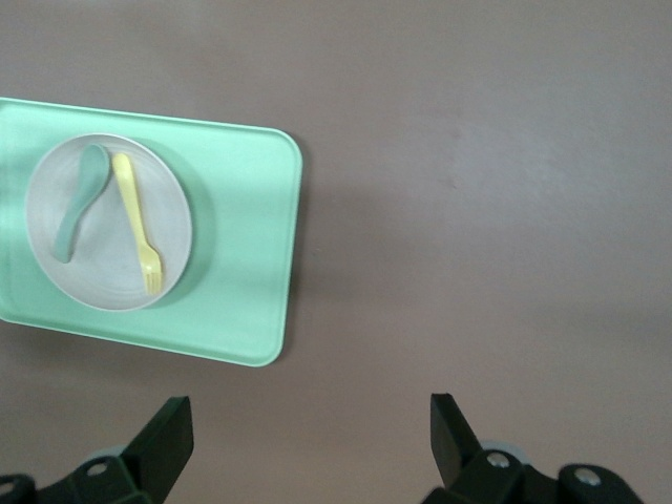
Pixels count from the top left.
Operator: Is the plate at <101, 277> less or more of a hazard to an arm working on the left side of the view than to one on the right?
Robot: More.
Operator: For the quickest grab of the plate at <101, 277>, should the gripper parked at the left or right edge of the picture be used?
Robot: Left.
